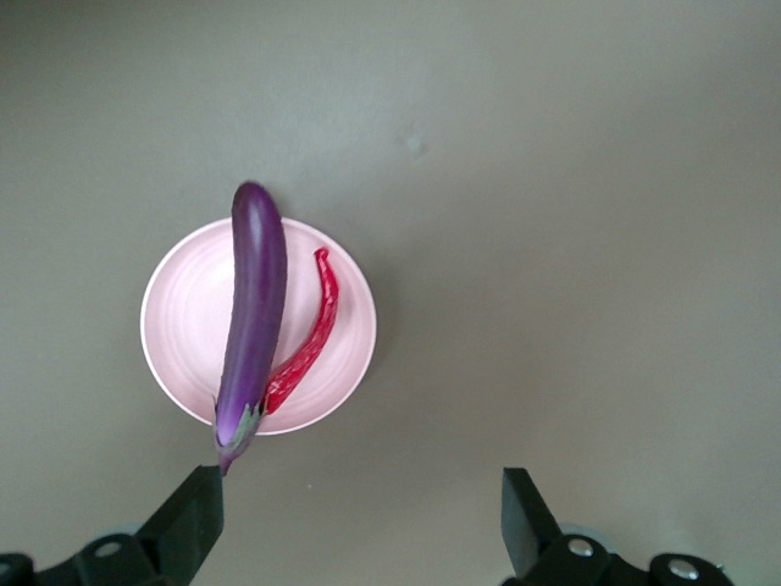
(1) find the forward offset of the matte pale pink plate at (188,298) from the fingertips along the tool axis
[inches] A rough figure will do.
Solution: ~10 in.
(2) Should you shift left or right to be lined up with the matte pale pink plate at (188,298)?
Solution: Left.
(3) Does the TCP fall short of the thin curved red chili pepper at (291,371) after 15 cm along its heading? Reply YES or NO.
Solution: YES.
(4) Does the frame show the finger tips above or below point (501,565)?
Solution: Above.
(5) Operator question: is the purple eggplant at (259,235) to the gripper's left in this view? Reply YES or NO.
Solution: YES.
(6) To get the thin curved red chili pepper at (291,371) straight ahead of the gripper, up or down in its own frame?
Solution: Down.
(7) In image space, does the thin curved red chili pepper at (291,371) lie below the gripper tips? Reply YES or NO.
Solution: NO.
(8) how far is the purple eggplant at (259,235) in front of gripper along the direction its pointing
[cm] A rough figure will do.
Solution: ~21 cm.
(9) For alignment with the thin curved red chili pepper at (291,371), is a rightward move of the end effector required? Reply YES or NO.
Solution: NO.
